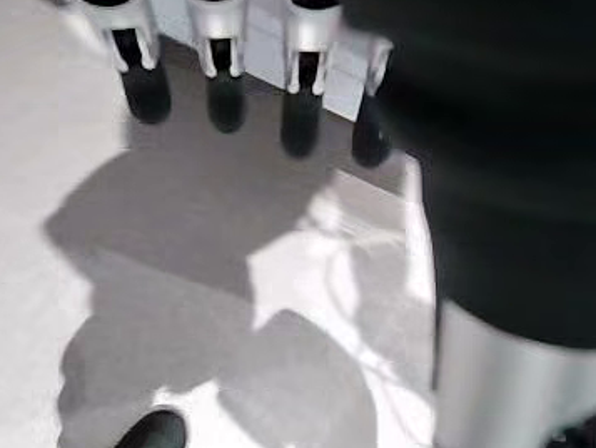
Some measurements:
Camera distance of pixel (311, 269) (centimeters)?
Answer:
62.6 centimeters
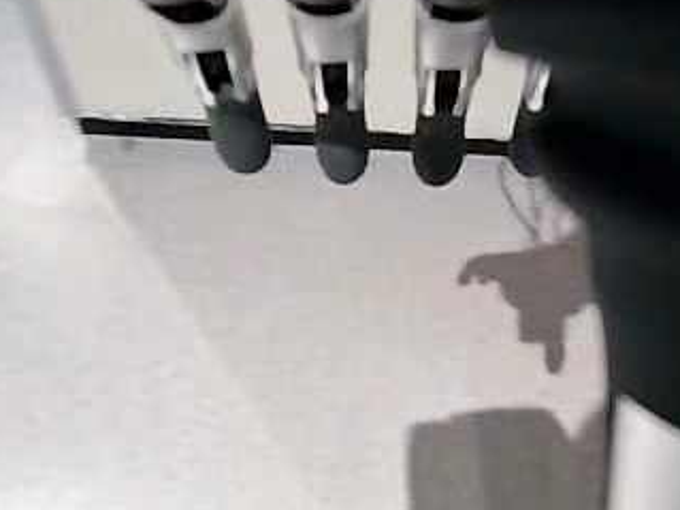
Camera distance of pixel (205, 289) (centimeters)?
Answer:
57.4 centimeters
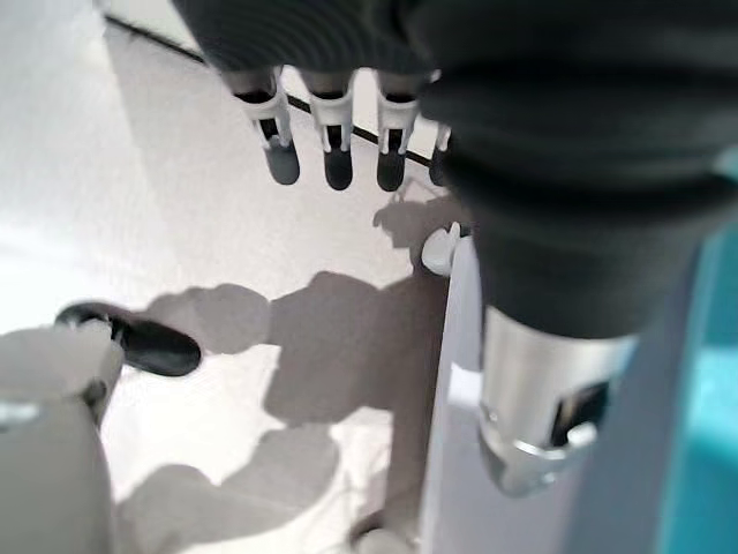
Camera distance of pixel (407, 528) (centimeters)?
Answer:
63.6 centimeters
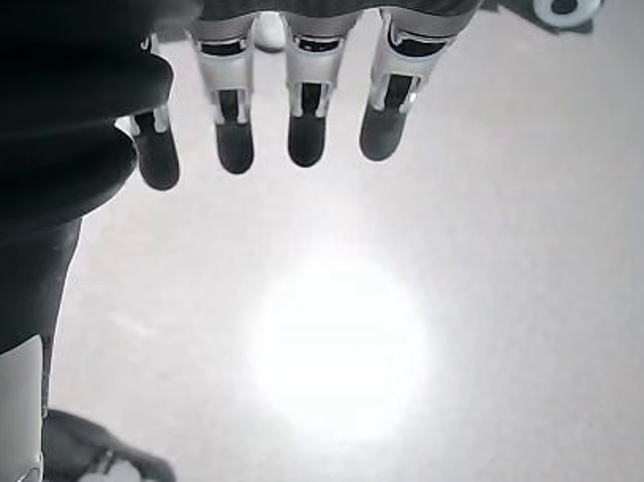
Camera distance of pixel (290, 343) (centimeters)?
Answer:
58.8 centimeters
